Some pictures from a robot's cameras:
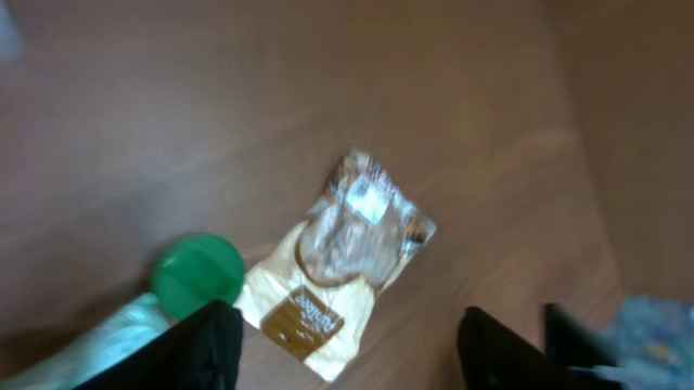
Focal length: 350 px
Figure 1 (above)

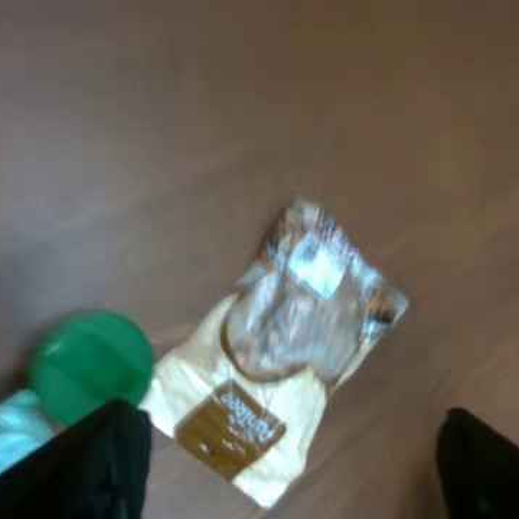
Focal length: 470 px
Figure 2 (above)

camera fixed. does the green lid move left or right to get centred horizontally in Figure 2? right
